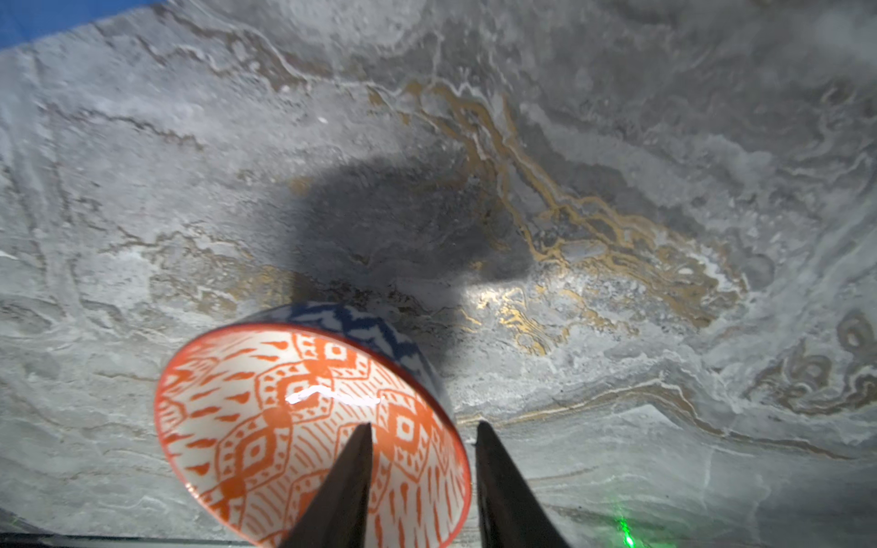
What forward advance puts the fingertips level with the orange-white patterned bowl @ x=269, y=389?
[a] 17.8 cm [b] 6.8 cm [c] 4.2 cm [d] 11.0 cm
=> [c] 4.2 cm
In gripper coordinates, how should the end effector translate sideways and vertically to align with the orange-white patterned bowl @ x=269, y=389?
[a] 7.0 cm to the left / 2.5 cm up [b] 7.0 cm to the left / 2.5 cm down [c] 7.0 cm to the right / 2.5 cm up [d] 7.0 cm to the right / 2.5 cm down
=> [b] 7.0 cm to the left / 2.5 cm down
